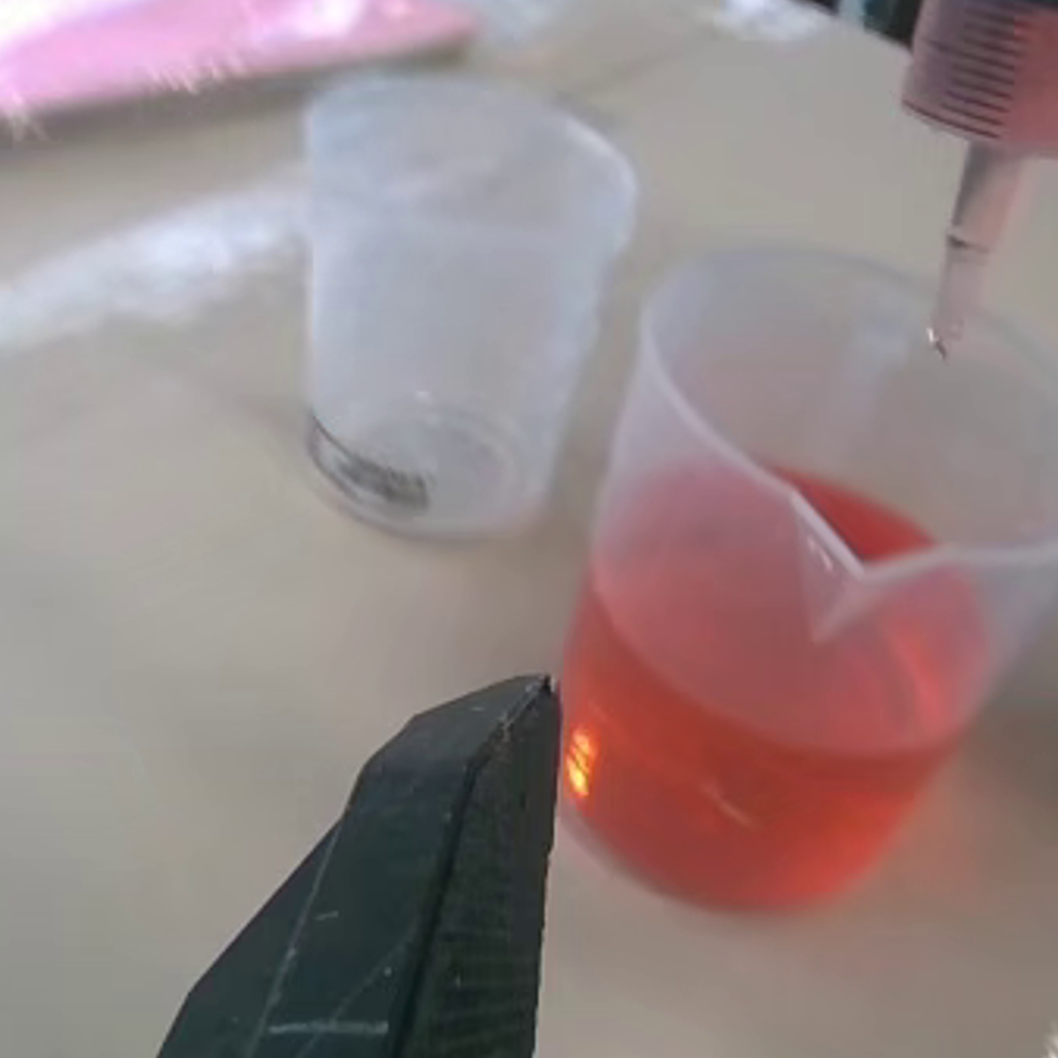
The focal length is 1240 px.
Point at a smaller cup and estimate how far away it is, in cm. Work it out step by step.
Position in the image: (458, 430)
Opposite edges: (311, 305), (599, 305)
Size in the image = 599 - 311 = 288 px
Actual size ≈ 6.6 cm
Distance from the camera = focal length * actual size / size in the image = 1240 * 6.6 / 288 = 28.4 cm
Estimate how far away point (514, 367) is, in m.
0.29
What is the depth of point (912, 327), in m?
0.25
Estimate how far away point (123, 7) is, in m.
0.41
